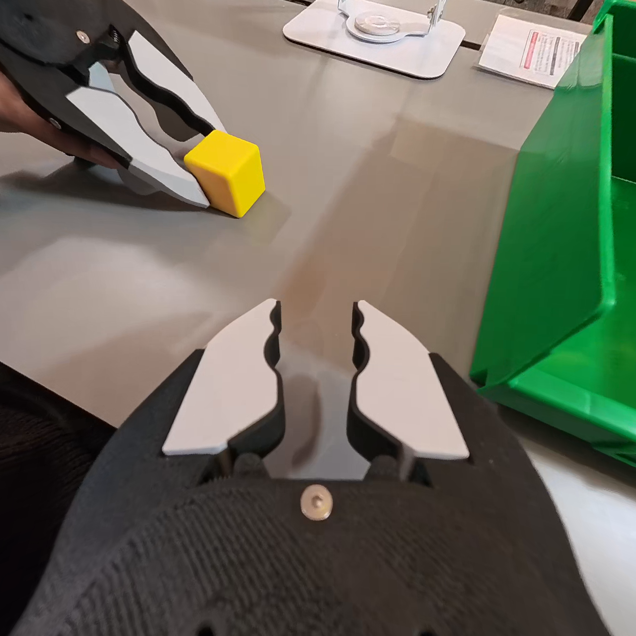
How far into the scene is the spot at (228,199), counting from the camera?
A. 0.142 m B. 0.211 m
B
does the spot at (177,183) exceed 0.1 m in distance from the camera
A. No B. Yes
B
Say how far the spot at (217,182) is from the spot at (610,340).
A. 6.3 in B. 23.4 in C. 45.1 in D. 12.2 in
D
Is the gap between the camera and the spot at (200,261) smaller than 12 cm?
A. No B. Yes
A
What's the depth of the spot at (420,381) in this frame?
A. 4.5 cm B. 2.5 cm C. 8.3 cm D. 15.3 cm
C
